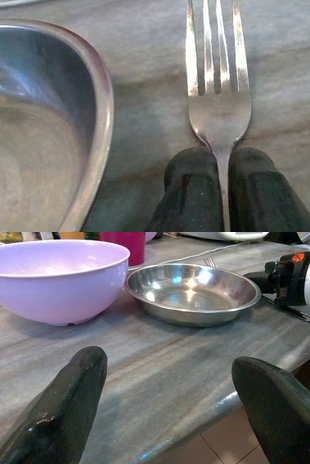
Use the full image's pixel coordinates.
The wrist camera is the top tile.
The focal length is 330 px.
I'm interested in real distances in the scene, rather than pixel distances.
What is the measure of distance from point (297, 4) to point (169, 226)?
0.448ft

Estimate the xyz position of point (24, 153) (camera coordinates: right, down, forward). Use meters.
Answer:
(-0.052, 0.016, 0.138)

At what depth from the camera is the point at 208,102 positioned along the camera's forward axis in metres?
0.126

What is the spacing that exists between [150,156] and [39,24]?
0.217 feet

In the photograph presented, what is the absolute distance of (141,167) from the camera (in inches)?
4.50

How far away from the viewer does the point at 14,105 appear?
15.5cm

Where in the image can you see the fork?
(220,117)

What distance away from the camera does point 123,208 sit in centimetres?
10.5

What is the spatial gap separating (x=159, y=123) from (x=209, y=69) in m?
0.033

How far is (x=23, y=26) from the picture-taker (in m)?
0.136

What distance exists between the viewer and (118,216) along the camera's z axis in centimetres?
10.3

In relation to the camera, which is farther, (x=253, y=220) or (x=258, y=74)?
(x=258, y=74)

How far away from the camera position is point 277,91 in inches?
4.78

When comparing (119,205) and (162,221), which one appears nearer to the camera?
(162,221)

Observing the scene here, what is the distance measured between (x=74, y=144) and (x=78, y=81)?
2.5 cm

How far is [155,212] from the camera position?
2.77 inches

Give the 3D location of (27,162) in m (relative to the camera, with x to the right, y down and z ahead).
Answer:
(-0.050, 0.019, 0.135)

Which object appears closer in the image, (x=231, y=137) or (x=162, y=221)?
(x=162, y=221)
